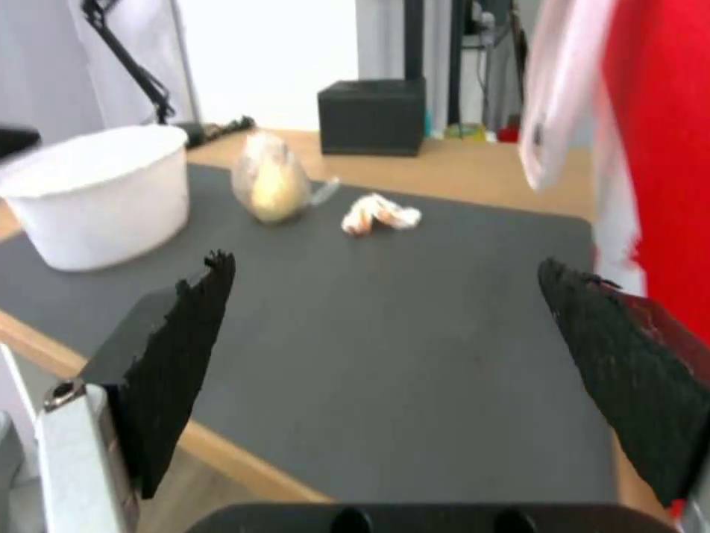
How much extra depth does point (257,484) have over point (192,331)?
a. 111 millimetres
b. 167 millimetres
b. 167 millimetres
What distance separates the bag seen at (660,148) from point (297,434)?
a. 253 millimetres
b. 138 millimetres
a. 253 millimetres
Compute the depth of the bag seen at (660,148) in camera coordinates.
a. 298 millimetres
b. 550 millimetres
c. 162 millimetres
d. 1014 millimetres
c. 162 millimetres
